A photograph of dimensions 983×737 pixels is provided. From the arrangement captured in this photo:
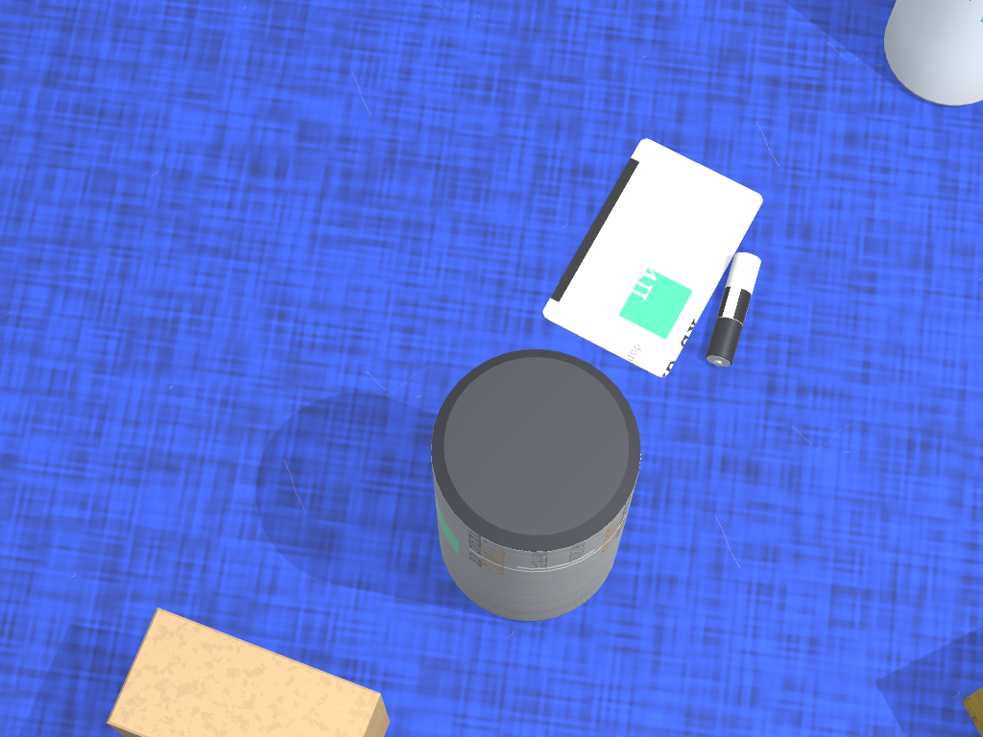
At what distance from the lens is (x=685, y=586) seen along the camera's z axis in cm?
73.1

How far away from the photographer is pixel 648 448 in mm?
747

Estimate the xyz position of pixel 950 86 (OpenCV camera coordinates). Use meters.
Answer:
(0.179, -0.110, 0.772)

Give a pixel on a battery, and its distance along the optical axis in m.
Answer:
[732, 309], 0.754 m

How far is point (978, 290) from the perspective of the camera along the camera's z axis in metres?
0.77

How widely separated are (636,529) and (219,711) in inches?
6.93

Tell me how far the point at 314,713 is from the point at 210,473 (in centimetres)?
12.9

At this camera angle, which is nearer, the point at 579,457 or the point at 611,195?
the point at 579,457

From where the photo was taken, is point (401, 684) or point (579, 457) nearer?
point (579, 457)

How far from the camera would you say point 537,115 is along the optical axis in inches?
31.11

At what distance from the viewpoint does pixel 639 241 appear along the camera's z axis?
30.42 inches

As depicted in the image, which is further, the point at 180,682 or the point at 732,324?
the point at 732,324

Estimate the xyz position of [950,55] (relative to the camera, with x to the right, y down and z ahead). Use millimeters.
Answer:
(173, -118, 750)

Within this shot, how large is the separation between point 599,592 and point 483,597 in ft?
0.16

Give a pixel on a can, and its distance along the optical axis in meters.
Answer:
[533,482], 0.617 meters

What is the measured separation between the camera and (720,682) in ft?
2.36

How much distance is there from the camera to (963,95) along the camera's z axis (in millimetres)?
778

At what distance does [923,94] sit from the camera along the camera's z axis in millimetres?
785

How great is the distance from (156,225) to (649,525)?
0.22 metres
